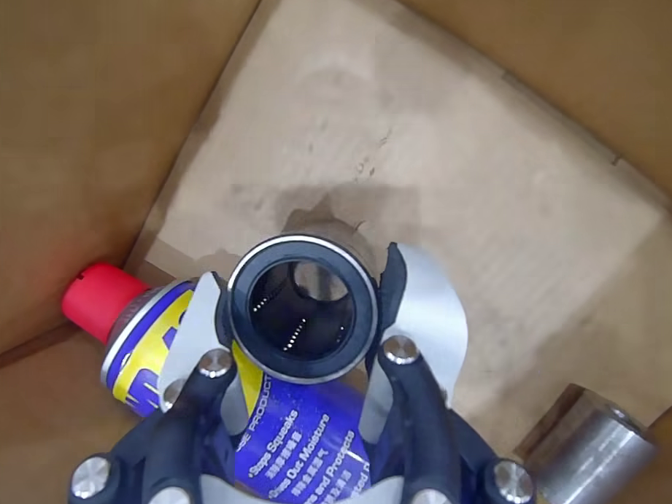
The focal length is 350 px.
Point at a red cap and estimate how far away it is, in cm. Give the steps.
Location: (103, 289)
Edges: (78, 325), (121, 270)
Size in pixels = √((121 - 78)² + (325 - 270)²) = 70 px
Actual size ≈ 3.0 cm
Depth = focal length × actual size / size in pixels = 350 × 3.0 / 70 = 15.0 cm
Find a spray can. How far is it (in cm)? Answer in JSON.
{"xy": [300, 448], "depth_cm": 13.7}
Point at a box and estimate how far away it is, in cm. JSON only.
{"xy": [375, 73], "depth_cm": 15.3}
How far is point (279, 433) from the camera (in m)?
0.137
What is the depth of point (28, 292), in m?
0.137
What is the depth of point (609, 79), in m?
0.105
